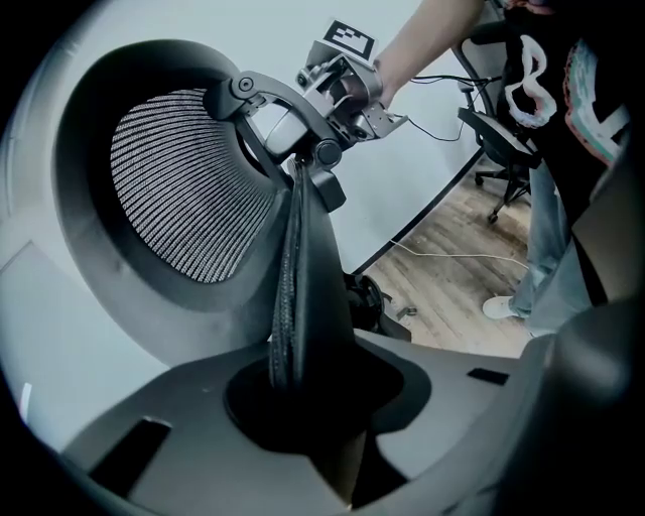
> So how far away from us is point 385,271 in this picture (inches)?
40.4 in
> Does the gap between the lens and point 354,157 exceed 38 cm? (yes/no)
yes
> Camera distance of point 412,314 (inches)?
30.6 in
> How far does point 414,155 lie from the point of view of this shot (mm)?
739 mm
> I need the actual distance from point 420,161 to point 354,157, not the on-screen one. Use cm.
47.5 cm
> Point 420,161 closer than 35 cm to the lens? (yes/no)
no
